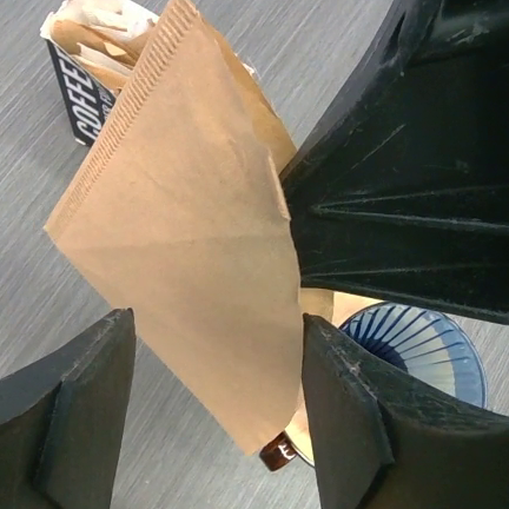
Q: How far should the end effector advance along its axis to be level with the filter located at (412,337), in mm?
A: 79 mm.
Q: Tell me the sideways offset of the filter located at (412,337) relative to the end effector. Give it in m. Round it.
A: 0.12 m to the right.
